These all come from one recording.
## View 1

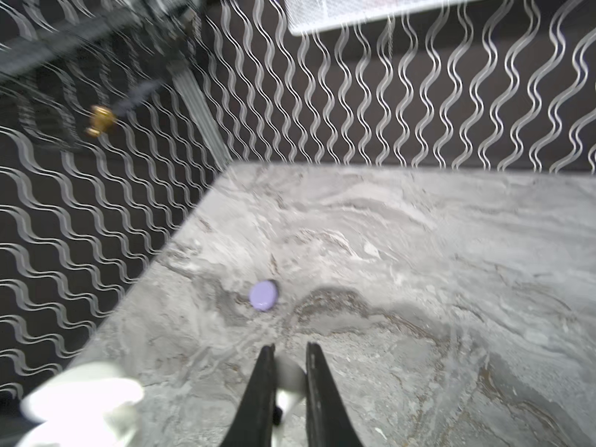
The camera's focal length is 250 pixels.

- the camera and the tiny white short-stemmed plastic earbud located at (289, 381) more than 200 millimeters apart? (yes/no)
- no
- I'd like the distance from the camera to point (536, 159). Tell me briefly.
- It's 507 millimeters away.
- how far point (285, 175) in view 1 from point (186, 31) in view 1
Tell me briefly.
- Somewhere around 361 millimeters.
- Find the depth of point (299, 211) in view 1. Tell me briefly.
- 569 millimeters, roughly.
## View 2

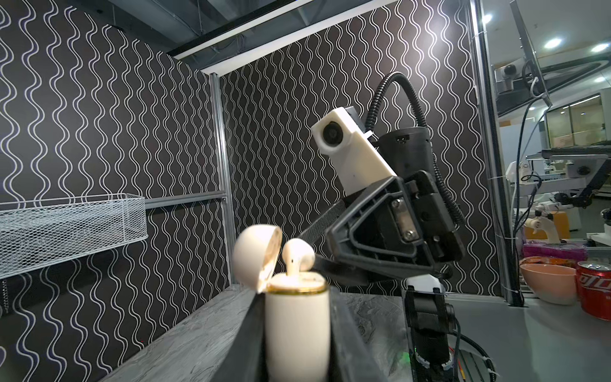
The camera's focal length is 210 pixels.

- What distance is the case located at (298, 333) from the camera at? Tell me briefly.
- The camera is 65 millimeters from the case located at (298, 333).
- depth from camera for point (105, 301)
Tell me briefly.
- Maybe 591 millimeters.
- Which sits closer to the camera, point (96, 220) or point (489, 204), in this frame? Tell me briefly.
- Point (96, 220), it seems.
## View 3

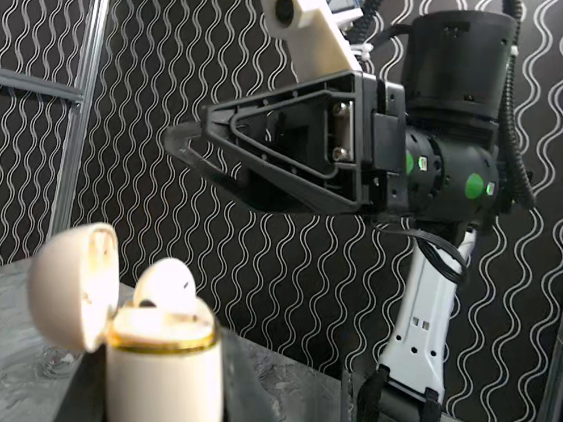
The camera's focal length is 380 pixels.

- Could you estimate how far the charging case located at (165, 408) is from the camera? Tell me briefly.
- Around 67 millimeters.
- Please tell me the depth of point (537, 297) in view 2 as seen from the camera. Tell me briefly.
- 618 millimeters.
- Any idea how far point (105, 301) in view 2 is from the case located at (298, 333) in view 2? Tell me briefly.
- Roughly 802 millimeters.
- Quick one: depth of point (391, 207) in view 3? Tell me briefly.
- It's roughly 206 millimeters from the lens.
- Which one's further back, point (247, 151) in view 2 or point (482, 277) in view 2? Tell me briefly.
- It's point (247, 151) in view 2.
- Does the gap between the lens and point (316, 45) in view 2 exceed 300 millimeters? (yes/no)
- yes
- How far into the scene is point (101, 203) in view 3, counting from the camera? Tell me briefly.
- I'd estimate 936 millimeters.
